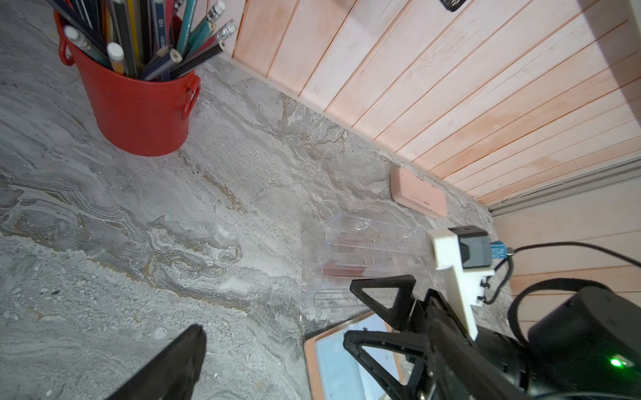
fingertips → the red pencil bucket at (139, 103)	0.22 meters
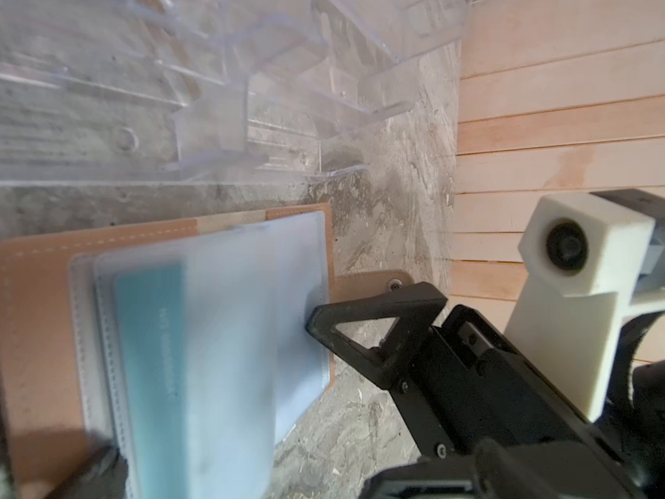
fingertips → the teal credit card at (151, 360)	0.05 meters
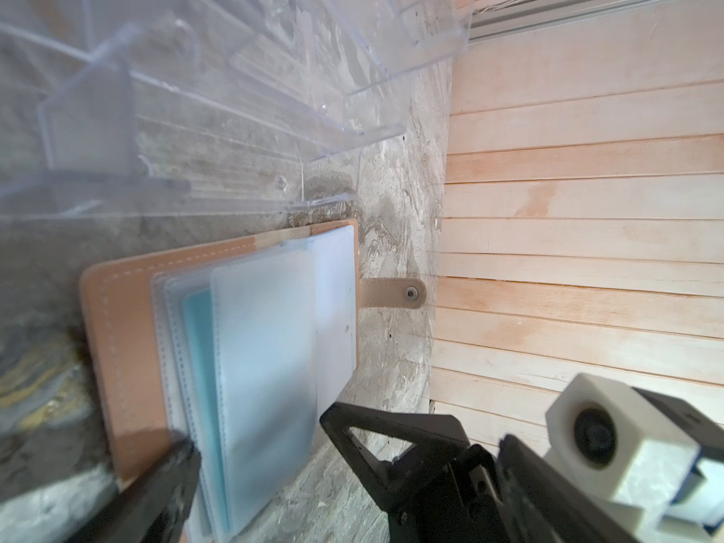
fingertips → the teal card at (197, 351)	0.05 meters
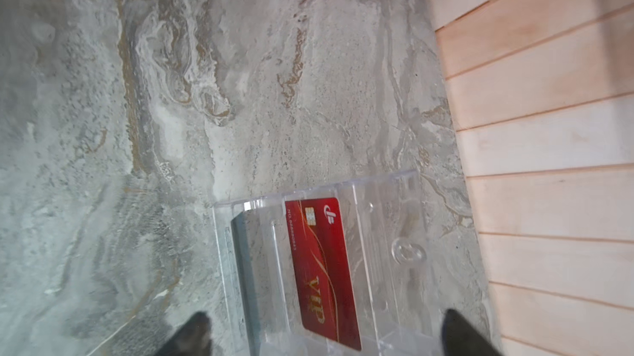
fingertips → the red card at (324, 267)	0.08 meters
